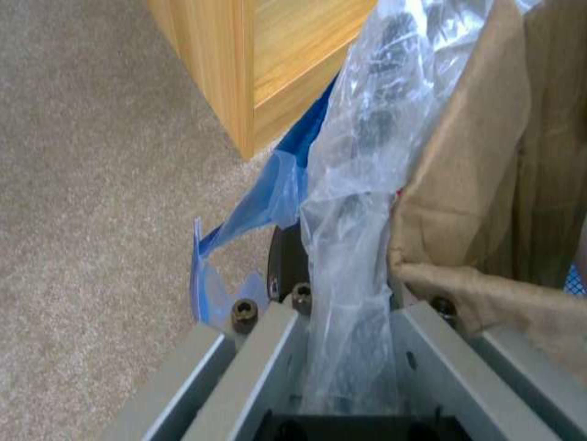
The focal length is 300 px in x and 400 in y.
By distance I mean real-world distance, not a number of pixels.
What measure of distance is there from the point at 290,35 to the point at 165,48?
270 millimetres

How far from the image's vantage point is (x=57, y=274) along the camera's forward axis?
0.412 metres

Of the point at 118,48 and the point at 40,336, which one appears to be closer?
the point at 40,336

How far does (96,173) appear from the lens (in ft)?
1.531

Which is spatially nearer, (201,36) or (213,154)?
(201,36)

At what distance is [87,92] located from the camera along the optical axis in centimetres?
51.1

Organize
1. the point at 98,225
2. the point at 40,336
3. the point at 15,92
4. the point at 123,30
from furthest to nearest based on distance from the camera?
the point at 123,30 > the point at 15,92 > the point at 98,225 > the point at 40,336

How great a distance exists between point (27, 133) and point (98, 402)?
34.7cm

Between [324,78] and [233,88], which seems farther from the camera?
[324,78]

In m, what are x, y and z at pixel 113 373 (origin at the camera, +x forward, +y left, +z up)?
(0.383, 0.233, -0.146)

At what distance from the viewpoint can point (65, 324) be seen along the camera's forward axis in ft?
1.290

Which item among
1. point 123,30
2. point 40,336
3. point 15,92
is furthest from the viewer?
point 123,30

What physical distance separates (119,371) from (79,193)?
0.711ft

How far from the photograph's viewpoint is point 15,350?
1.236 ft

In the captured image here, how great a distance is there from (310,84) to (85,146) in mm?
377

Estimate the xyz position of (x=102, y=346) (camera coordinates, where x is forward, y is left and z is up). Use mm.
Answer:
(391, 252, -123)

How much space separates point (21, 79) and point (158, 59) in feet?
0.727

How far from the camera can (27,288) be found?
15.80 inches

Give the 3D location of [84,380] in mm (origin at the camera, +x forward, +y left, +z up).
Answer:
(376, 266, -150)

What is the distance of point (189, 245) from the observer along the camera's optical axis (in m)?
0.450

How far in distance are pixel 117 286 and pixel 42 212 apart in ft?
0.483

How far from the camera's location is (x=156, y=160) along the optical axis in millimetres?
487

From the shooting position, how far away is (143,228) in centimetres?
44.8
